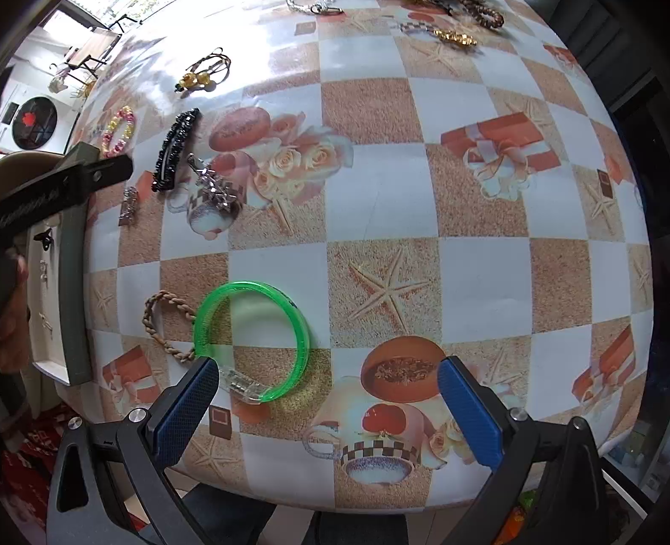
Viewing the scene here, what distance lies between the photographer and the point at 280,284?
0.156 m

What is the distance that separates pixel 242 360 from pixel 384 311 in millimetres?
96

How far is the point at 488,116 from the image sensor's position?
0.467 ft

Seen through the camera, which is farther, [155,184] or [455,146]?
[155,184]

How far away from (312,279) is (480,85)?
20.2 centimetres

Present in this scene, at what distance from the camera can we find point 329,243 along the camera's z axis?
15.3 centimetres

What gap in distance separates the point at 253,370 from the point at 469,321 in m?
0.139

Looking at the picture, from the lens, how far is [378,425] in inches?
5.44

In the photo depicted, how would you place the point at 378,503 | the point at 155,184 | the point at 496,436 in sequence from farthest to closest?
1. the point at 155,184
2. the point at 378,503
3. the point at 496,436

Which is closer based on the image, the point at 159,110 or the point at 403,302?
the point at 403,302

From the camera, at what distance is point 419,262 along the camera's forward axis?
14.5cm

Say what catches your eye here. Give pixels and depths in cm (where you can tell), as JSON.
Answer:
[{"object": "braided tan cord", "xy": [166, 324]}, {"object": "desk", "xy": [376, 199], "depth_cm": 15.0}, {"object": "translucent green bangle", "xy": [253, 339]}]

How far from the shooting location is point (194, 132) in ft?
0.573

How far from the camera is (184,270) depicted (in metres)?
0.167

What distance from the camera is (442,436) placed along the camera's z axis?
130mm

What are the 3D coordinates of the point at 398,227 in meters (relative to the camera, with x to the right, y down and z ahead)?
(0.037, -0.026, 0.148)

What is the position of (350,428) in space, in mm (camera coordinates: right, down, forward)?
(10, 96, 141)

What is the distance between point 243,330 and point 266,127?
14.3cm
